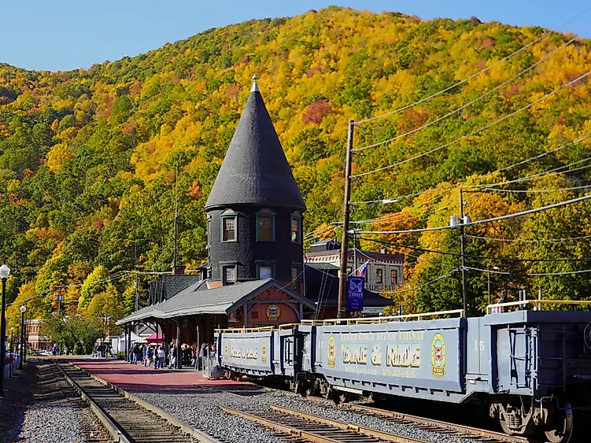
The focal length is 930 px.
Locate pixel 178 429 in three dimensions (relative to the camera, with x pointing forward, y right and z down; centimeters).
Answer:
(1914, -241, 427)

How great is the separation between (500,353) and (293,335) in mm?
13092

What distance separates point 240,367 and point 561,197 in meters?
40.8

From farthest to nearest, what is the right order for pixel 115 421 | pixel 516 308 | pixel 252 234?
pixel 252 234 → pixel 516 308 → pixel 115 421

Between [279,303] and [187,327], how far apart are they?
13.4m

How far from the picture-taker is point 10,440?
18.3 m

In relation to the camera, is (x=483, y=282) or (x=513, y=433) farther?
(x=483, y=282)

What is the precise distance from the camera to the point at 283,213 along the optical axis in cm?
5041

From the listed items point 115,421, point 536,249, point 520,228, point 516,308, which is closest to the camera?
point 115,421

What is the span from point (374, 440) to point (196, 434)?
10.9ft

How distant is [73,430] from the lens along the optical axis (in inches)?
767

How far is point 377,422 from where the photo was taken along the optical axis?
19.8 metres

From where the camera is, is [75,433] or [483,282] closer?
[75,433]

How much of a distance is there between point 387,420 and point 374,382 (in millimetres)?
1321

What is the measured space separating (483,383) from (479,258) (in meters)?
52.0

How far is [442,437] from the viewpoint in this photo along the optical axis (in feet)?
56.3

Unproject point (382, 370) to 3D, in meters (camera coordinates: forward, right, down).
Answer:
(20.85, 1.95, 3.33)

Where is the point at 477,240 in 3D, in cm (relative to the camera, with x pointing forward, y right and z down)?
(6984, 1362, 142)

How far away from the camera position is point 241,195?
49808 millimetres

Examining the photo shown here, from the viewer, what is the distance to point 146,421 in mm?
21104

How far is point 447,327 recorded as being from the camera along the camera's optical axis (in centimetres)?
1772

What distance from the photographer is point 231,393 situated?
3048 cm

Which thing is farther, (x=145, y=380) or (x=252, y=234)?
(x=252, y=234)
